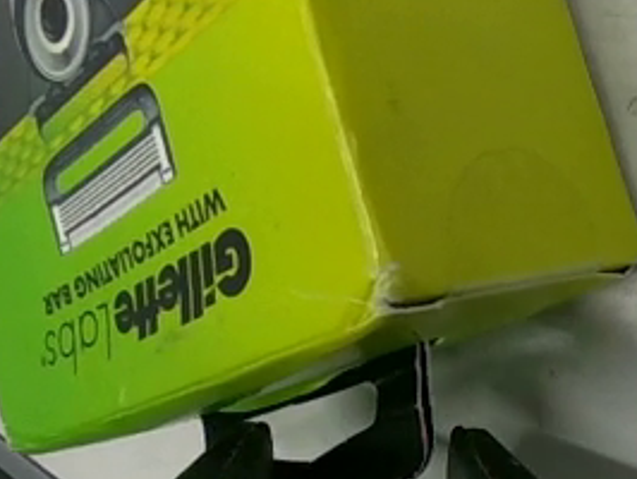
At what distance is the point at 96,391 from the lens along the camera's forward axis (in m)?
0.140

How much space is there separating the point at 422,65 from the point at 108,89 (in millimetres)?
46

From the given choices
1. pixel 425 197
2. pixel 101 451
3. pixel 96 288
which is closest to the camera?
pixel 425 197

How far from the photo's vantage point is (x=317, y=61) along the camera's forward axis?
0.331ft

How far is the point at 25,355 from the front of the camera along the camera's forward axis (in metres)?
0.157

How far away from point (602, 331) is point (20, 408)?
0.096 m

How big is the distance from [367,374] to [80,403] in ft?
0.149

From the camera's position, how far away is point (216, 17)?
0.112 metres

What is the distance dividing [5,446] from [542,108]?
0.229 metres

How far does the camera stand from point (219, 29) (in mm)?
112

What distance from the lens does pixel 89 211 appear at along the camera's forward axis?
0.138 metres

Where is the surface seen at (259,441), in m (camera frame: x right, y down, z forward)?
(-0.008, 0.029, 0.135)

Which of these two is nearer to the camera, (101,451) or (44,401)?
(44,401)

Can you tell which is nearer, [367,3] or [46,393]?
[367,3]

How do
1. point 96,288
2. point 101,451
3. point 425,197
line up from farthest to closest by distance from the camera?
point 101,451, point 96,288, point 425,197

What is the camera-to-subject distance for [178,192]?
0.121 metres

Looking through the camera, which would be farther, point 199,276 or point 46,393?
point 46,393

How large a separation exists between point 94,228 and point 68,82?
0.021 meters

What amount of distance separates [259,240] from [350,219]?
1.5cm

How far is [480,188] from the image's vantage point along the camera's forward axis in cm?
10.9

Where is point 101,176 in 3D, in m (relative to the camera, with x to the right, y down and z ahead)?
(-0.030, -0.009, 0.135)

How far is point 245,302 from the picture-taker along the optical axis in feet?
0.370

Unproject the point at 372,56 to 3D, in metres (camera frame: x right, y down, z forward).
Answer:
(0.006, -0.020, 0.104)
